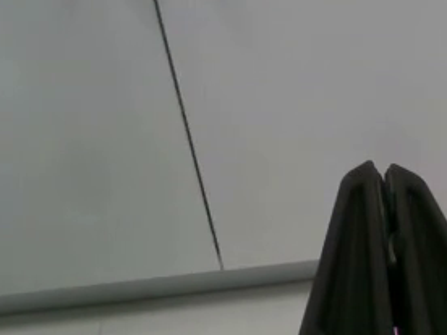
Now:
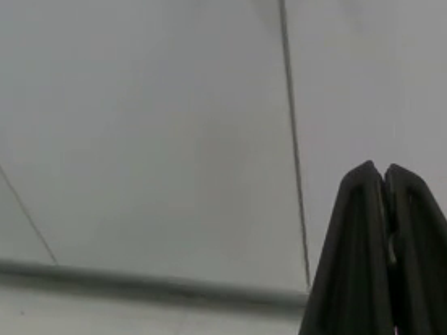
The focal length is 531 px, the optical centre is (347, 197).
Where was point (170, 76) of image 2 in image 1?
[55, 77]
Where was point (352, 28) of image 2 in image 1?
[221, 8]
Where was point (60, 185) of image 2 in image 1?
out of view
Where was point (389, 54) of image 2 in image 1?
[257, 27]
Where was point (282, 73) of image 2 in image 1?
[164, 59]
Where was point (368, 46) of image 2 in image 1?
[238, 22]
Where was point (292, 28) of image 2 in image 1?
[167, 15]
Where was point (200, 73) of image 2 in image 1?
[84, 70]
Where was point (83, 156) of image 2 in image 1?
out of view
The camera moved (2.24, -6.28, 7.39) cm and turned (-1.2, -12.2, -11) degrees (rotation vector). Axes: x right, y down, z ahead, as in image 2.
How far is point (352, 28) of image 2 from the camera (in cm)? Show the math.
Same point in image 1: (221, 8)
Lens distortion: small
Without the rotation = (221, 8) rotated by (1.2, 12.2, 11) degrees = (374, -10)
Disparity in y = -10 − 28 = -38 px
Pixels from centre = -10 − 197 = -207 px
Depth = (focal length × move down − pixels from centre × move ahead) ÷ disparity = (531 × (-6.28) − (-207) × 7.39) ÷ (-38) = (-3334.68 − (-1529.73)) ÷ (-38) = -1804.95 ÷ (-38) = 47.5 cm
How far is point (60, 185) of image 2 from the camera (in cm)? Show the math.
Same point in image 1: out of view, so can't triangulate
Estimated depth ≈ 67.3 cm
